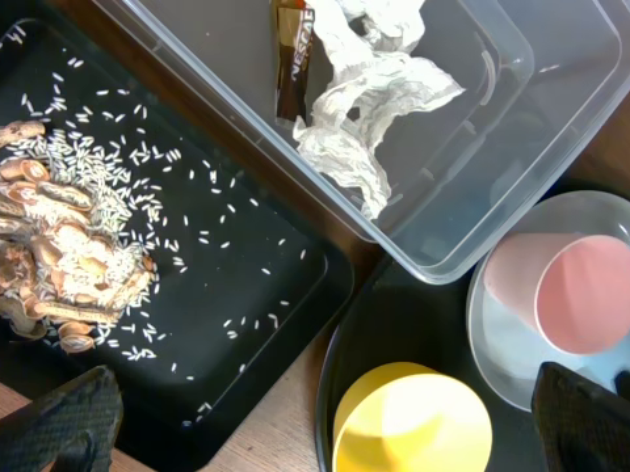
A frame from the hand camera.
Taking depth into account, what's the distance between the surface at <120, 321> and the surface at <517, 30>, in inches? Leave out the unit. 13.7
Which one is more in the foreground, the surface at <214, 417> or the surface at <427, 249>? surface at <427, 249>
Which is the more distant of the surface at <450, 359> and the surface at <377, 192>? surface at <450, 359>
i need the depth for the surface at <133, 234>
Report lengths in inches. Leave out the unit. 11.4
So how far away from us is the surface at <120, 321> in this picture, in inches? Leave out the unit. 11.7
